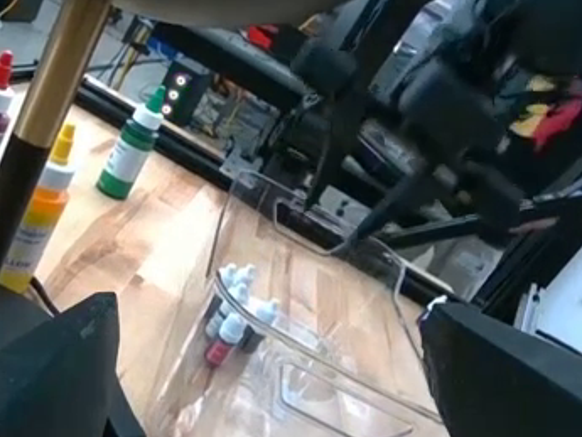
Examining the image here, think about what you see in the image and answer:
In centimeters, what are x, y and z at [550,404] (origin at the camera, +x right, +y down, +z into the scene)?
(3.4, 2.5, 7.6)

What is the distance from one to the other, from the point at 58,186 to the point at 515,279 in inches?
26.23

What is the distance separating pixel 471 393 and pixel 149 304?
1.195 feet

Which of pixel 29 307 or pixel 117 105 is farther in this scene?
pixel 117 105

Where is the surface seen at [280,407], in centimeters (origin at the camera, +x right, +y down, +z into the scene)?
(-0.6, 10.3, 29.8)

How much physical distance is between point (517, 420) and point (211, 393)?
0.768ft

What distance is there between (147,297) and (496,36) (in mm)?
309

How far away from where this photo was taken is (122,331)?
0.378m

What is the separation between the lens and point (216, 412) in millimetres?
300

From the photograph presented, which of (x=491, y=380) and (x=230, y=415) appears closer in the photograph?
(x=491, y=380)

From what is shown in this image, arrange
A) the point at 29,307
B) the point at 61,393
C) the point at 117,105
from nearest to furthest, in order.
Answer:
the point at 61,393 → the point at 29,307 → the point at 117,105

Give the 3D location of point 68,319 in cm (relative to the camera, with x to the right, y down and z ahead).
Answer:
(-3.6, 1.6, 8.5)

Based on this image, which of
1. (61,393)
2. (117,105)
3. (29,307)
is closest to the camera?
(61,393)

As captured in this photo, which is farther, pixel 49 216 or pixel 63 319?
pixel 49 216

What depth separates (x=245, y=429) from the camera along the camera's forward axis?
0.304 metres

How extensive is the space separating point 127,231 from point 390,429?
0.319 m

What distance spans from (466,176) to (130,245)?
28.9 cm

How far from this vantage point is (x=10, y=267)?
0.333 meters

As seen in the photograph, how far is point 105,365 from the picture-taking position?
0.301 feet

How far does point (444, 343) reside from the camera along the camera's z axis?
0.102 m

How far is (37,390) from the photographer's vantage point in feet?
0.214

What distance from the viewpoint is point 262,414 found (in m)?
0.301

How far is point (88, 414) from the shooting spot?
0.084 m
